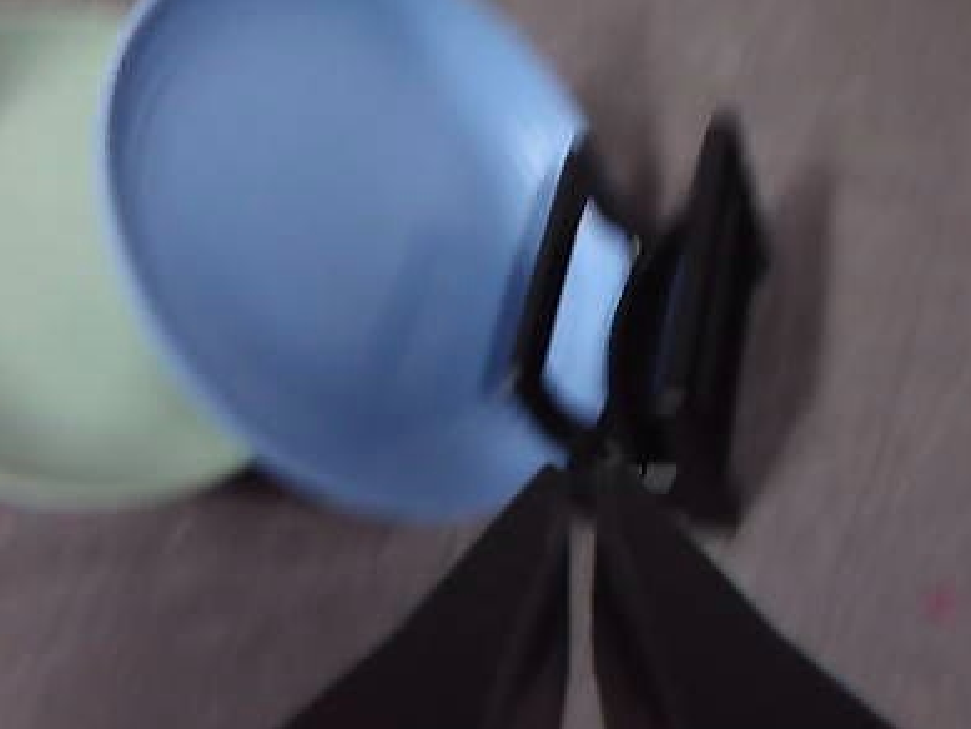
1. Tell me the sideways offset of the blue plate seen at (335, 210) relative to the end effector. Measure in m. Number only. Positive means right.
-0.080
2. How far should the end effector advance along its axis to be level with the blue plate seen at (335, 210)? Measure in m. Number only.
0.245
